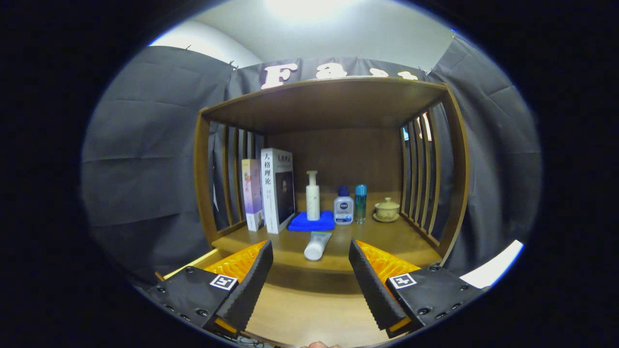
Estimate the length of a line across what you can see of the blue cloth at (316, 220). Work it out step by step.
Physical span ≈ 12.9 cm
Opposite edges: (290, 221), (334, 220)
Span in pixels = √((334 − 290)² + (221 − 220)²) = 44 px
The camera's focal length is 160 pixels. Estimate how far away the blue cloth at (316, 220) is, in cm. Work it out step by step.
Distance from the camera = focal length × physical span / span in pixels = 160 × 12.9 / 44 = 46.9 cm
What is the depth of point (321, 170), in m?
0.586
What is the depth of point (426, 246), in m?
0.261
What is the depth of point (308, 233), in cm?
41.5
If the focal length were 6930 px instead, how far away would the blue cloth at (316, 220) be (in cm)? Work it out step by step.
Distance from the camera = focal length × physical span / span in pixels = 6930 × 12.9 / 44 = 2031.8 cm
